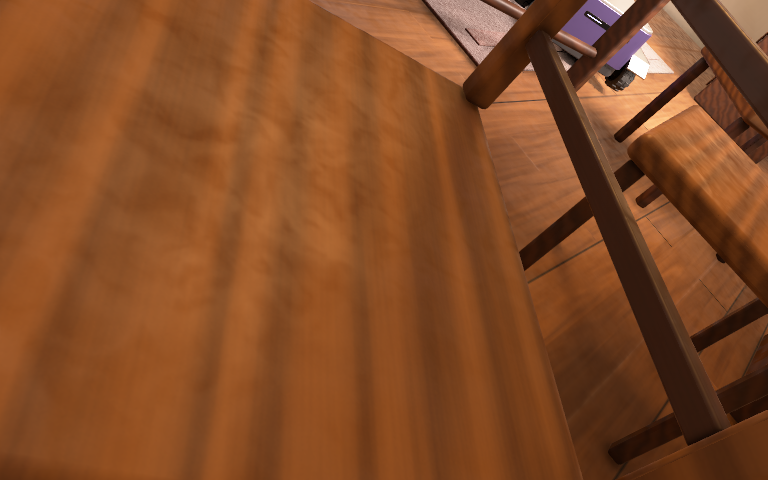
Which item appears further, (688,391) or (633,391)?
(633,391)

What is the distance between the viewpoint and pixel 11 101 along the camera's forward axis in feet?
1.054

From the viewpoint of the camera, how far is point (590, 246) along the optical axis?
169.7cm

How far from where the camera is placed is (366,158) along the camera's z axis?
1.571 feet

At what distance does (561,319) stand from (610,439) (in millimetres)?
271

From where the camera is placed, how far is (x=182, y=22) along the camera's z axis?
0.447m

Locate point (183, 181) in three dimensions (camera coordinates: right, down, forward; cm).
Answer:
(-11.3, -3.3, 35.6)

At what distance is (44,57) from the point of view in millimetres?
352

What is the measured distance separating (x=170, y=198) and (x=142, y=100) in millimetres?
75

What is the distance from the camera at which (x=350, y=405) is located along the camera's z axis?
1.080 ft

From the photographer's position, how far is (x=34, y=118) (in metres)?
0.323

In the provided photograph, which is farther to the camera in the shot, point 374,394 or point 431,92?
point 431,92

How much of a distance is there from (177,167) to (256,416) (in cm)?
15.2

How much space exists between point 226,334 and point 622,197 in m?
0.291

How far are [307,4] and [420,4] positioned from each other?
1.592m

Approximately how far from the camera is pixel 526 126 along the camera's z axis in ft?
6.398

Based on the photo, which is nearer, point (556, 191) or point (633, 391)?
point (633, 391)

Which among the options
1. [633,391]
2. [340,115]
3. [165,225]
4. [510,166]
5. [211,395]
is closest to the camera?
[211,395]

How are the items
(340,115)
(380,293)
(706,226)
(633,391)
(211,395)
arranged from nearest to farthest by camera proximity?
1. (211,395)
2. (380,293)
3. (340,115)
4. (706,226)
5. (633,391)

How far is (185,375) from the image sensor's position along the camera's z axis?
0.286 metres

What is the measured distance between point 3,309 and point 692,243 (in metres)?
2.282

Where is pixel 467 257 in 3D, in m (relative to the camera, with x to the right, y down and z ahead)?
(0.063, 0.013, 0.477)

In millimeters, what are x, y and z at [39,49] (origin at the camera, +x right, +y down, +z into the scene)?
(-193, -107, 354)
